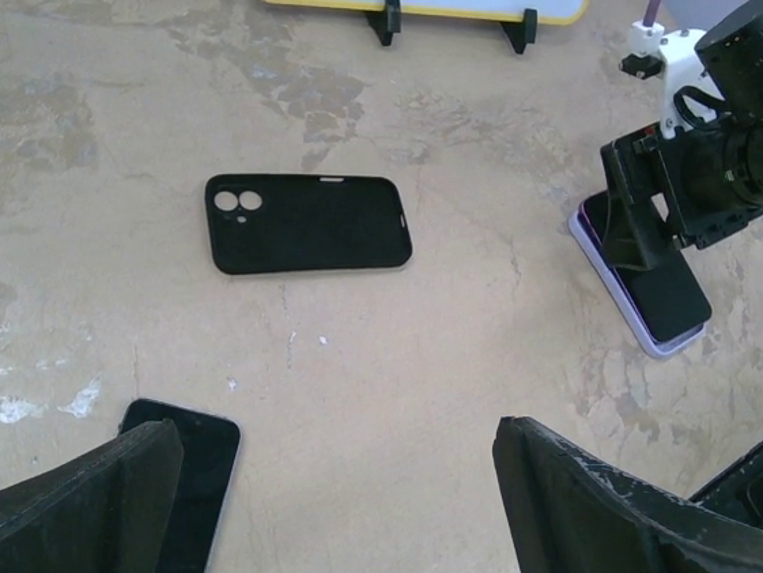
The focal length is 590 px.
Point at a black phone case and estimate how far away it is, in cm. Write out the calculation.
Location: (327, 221)
Edge pixels: (208, 225), (404, 216)
Apparent size = sqrt((404 - 208)^2 + (225 - 216)^2) = 196 px
Actual size: about 15.1 cm
Depth = focal length * actual size / apparent size = 590 * 15.1 / 196 = 45.5 cm
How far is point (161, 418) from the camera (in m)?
0.346
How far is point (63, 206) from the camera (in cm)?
37.9
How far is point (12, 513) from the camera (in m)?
0.084
